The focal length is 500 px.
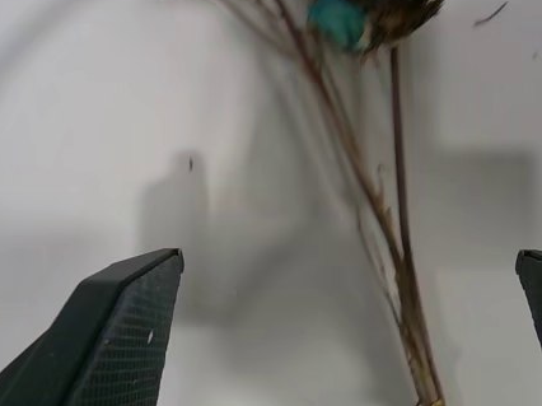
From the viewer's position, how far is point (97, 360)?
0.219 ft

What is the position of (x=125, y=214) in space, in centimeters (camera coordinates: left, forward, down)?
(4.6, 16.5, 0.4)

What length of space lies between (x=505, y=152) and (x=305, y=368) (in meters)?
0.091

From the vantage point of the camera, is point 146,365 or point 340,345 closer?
point 146,365

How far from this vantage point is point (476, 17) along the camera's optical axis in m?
0.154

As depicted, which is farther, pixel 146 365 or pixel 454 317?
pixel 454 317

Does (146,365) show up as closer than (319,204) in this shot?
Yes

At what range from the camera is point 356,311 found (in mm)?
151

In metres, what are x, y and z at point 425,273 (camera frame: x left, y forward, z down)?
(-0.047, 0.148, 0.021)

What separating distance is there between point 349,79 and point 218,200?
2.22 inches

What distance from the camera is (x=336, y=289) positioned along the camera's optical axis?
0.153m

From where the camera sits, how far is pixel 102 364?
68 mm

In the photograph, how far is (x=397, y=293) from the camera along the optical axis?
0.148 meters

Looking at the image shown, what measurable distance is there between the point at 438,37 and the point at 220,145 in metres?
0.077

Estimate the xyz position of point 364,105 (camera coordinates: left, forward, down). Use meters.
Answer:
(-0.030, 0.157, -0.031)

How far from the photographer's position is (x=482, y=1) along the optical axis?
0.154 metres

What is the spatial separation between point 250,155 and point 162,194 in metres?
0.031

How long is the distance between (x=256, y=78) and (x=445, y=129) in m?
0.062

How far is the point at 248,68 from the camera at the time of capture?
0.164m

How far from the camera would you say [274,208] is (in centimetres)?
15.9

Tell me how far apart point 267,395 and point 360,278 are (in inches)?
1.81
